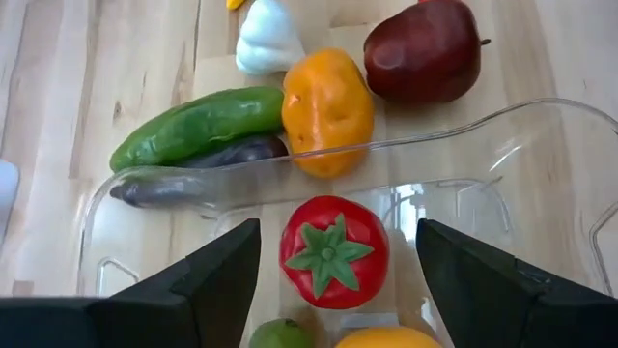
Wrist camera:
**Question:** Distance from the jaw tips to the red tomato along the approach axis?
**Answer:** Approximately 5.1 cm.

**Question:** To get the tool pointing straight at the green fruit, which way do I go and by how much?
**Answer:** 3.0 cm to the left / 10.5 cm down.

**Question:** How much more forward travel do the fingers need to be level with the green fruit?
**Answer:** Approximately 5.5 cm.

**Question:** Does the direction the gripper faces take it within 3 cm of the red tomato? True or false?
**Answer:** False.

